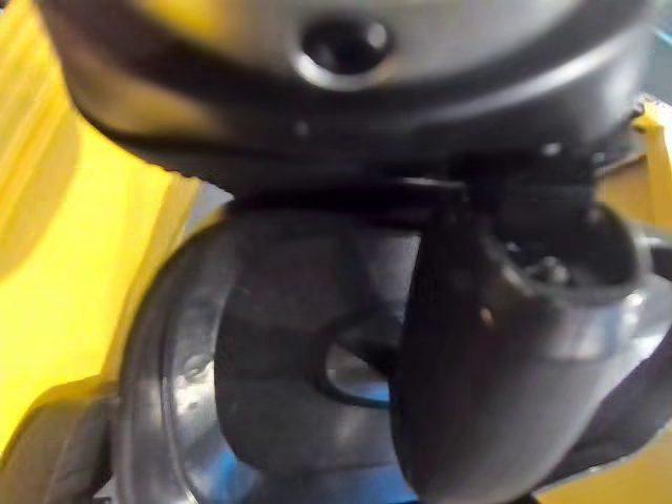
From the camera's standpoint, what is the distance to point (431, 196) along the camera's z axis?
64mm

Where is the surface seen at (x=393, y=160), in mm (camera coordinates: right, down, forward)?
(8, -20, 57)

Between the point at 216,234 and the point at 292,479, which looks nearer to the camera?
the point at 216,234

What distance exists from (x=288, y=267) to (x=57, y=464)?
0.29 meters

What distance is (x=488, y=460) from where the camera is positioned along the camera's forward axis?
2.43 inches

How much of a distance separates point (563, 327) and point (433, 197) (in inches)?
1.26

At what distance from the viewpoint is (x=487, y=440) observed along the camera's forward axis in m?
0.06

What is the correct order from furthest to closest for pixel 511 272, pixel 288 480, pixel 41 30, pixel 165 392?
pixel 41 30 → pixel 288 480 → pixel 165 392 → pixel 511 272

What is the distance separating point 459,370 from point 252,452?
0.07 meters

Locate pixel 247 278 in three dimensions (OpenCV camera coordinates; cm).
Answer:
(-2.4, 0.2, 7.4)

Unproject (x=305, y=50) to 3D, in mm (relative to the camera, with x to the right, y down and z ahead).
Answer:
(-7, -34, 49)

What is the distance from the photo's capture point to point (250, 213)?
0.07 m

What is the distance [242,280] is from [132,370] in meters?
0.03

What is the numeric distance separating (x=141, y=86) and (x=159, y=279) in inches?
1.47

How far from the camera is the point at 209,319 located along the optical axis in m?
0.07

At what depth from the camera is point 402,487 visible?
95 mm

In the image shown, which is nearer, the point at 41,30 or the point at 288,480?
the point at 288,480

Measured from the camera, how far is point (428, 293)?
0.206 ft

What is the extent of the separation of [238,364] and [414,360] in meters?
0.04

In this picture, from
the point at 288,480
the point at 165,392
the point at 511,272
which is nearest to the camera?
the point at 511,272

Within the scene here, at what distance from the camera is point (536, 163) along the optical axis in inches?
2.20

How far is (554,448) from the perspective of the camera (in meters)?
0.06
